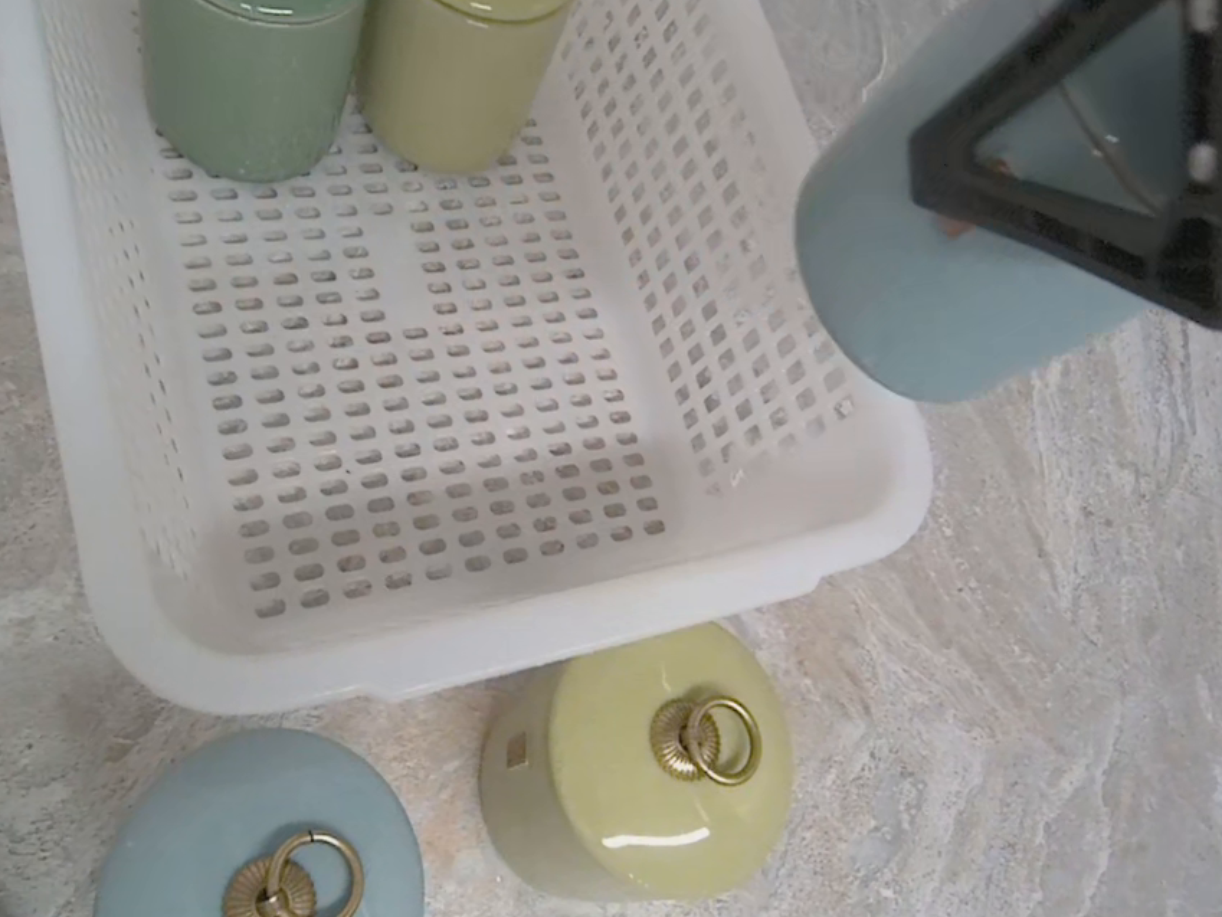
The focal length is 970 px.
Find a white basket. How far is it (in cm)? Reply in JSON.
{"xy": [458, 425], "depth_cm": 38.3}
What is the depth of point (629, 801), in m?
0.27
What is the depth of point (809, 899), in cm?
37.0
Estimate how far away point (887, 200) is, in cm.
22.7
